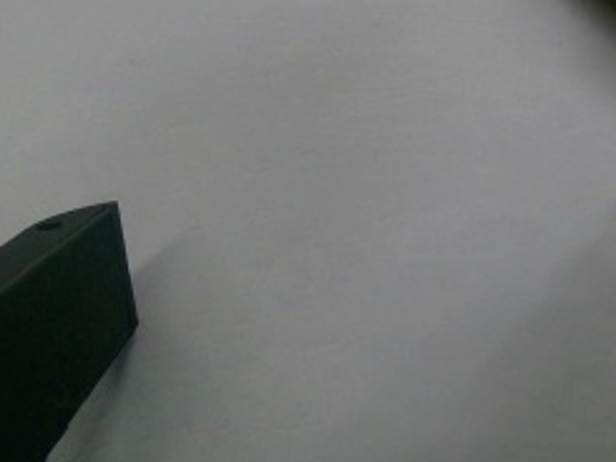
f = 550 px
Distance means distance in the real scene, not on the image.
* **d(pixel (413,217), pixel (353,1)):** 5.7 centimetres
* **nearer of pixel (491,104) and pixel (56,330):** pixel (56,330)
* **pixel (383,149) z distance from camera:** 11.0 centimetres
